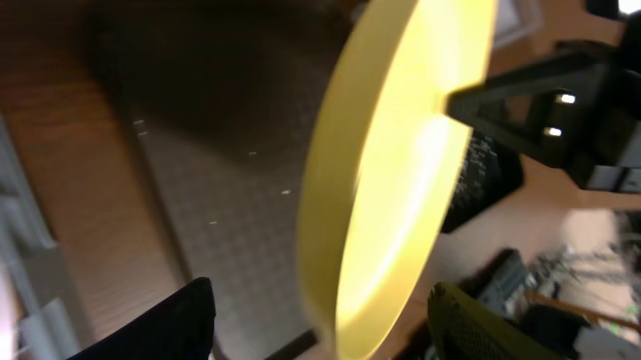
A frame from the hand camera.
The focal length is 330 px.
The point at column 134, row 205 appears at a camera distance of 29.3 centimeters.
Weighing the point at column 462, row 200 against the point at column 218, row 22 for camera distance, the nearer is the point at column 218, row 22.
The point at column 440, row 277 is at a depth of 50.1 centimeters.
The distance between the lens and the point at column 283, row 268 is 36.4 centimeters.
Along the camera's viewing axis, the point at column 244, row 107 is 35.9 centimeters out.
